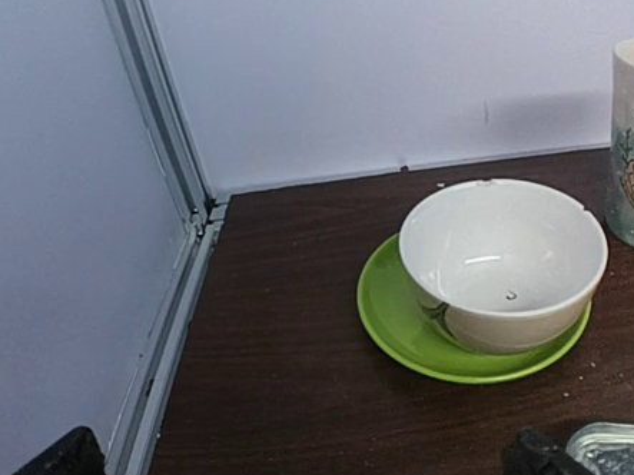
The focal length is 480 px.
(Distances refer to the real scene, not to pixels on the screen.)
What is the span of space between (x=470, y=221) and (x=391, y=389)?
0.381 ft

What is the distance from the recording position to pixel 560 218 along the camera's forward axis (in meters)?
0.269

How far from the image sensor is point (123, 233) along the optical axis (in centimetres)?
37.8

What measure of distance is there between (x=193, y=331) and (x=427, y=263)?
0.566ft

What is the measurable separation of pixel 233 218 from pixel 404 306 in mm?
211

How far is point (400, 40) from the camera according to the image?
416mm

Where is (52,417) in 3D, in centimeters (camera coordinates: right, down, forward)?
(-15.9, 11.1, 24.8)

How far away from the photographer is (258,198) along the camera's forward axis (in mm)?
474

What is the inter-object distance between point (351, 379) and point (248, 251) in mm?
165

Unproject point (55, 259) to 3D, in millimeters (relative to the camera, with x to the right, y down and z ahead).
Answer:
(-170, 16, 281)

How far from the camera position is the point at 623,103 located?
0.270m

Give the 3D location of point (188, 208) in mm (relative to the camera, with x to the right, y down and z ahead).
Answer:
(-137, -31, 498)

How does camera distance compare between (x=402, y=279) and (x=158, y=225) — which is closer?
(x=402, y=279)

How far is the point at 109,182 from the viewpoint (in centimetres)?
36.2

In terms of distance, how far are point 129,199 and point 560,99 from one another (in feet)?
1.405

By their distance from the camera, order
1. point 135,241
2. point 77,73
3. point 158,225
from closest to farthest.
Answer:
point 77,73
point 135,241
point 158,225

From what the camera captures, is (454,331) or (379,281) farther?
(379,281)

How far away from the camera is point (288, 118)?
1.536 ft

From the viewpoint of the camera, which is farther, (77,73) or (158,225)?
(158,225)

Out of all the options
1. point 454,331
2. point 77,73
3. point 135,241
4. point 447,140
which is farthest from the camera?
point 447,140

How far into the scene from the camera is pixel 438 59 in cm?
42.5

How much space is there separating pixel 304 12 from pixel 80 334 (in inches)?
12.95

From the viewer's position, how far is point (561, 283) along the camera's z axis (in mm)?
260
